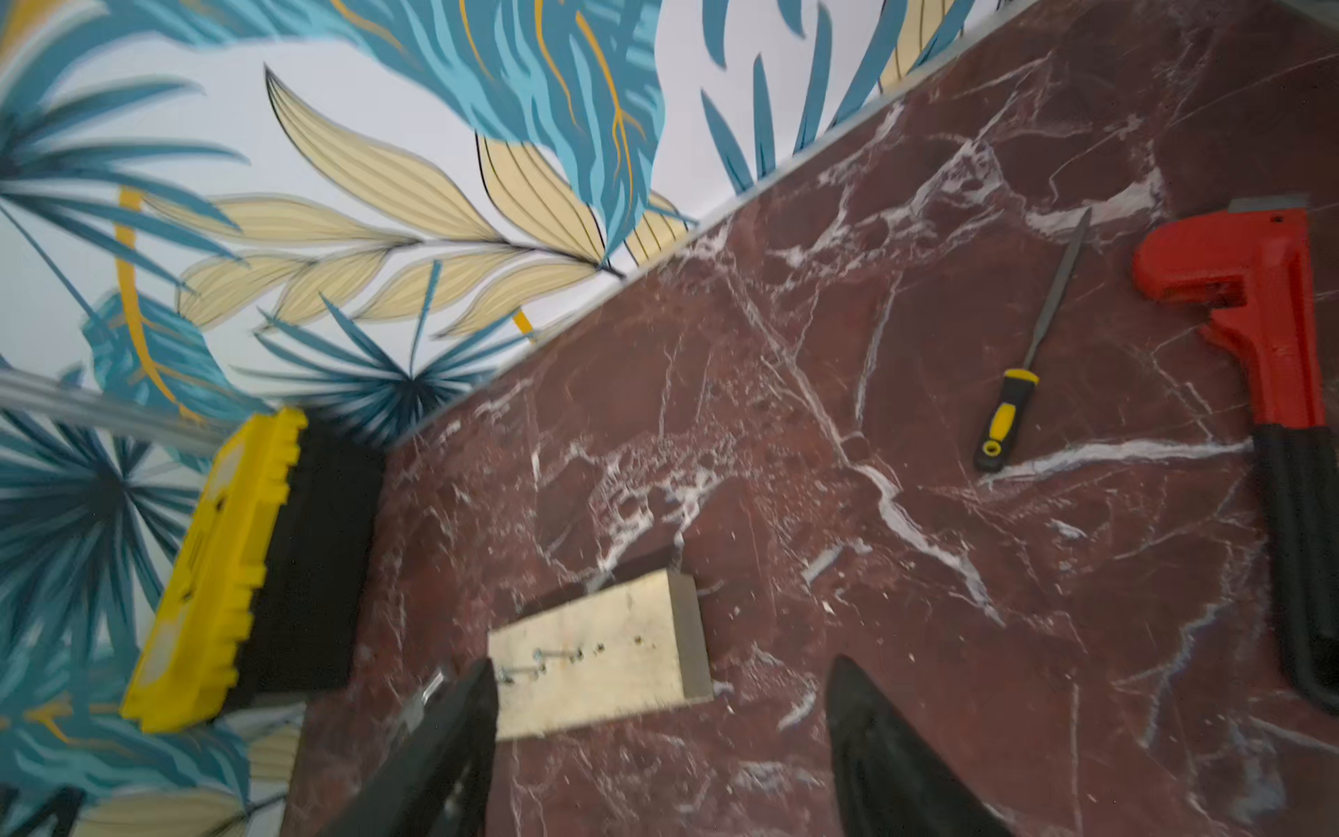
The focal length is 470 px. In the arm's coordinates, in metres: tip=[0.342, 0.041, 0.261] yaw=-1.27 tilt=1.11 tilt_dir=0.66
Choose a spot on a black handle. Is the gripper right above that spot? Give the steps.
Black handle: pixel (997, 440)
Spot straight below the gripper: (906, 701)
Offset right in the picture ≈ 0.083 m
Offset up in the picture ≈ 0.124 m
Picture right, in the arm's axes = (cos(yaw), sin(yaw)) = (cos(-1.27), sin(-1.27)) = (0.296, -0.955)
Picture up, in the arm's axes = (-sin(yaw), cos(yaw)) = (0.955, 0.296)
Move = offset right × picture right + offset up × picture up = 0.083 × (0.296, -0.955) + 0.124 × (0.955, 0.296) = (0.143, -0.043) m
New position = tip + move = (0.342, 0.041) + (0.143, -0.043) = (0.485, -0.002) m
Distance to move = √(0.143² + (-0.043)²) = 0.149 m
Lined up (within 0.02 m)? 0.149 ≥ 0.02, so no
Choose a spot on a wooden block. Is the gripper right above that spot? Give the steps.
Wooden block: pixel (630, 632)
Spot straight below the gripper: (906, 701)
Offset right in the picture ≈ -0.171 m
Offset up in the picture ≈ 0.042 m
Picture right, in the arm's axes = (cos(yaw), sin(yaw)) = (cos(-1.27), sin(-1.27)) = (0.296, -0.955)
Picture up, in the arm's axes = (-sin(yaw), cos(yaw)) = (0.955, 0.296)
Move = offset right × picture right + offset up × picture up = -0.171 × (0.296, -0.955) + 0.042 × (0.955, 0.296) = (-0.011, 0.176) m
New position = tip + move = (0.342, 0.041) + (-0.011, 0.176) = (0.331, 0.217) m
Distance to move = √((-0.011)² + 0.176²) = 0.176 m
Lined up (within 0.02 m)? 0.176 ≥ 0.02, so no
